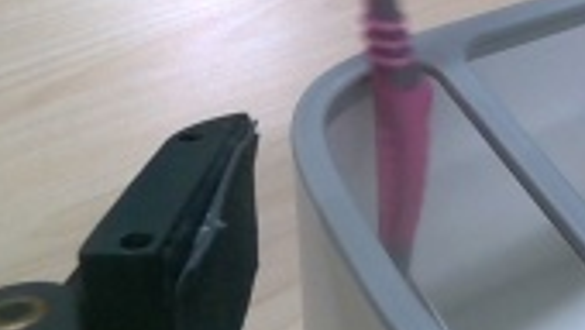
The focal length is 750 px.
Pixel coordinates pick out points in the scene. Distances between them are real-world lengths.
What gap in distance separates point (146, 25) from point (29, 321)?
10.66 inches

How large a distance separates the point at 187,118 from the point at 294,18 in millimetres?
73

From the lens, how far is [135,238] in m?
0.073

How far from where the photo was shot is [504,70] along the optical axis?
0.522 feet

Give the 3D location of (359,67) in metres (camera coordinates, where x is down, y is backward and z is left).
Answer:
(-0.019, -0.141, -0.013)

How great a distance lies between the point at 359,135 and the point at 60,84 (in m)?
0.188

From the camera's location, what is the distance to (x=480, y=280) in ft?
0.721

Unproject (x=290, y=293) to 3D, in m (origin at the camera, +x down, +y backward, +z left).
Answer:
(0.040, -0.239, 0.000)

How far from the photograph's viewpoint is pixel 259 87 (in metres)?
0.301

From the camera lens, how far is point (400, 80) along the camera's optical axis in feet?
0.442

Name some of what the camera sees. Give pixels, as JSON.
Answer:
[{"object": "toothbrush", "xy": [400, 36]}]

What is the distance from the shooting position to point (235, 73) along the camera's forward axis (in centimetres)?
30.6

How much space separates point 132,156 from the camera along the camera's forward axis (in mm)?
278

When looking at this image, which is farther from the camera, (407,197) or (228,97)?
(228,97)

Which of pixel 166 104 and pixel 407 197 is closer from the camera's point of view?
pixel 407 197

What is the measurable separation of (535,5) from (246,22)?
189mm

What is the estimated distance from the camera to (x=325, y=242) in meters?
0.123
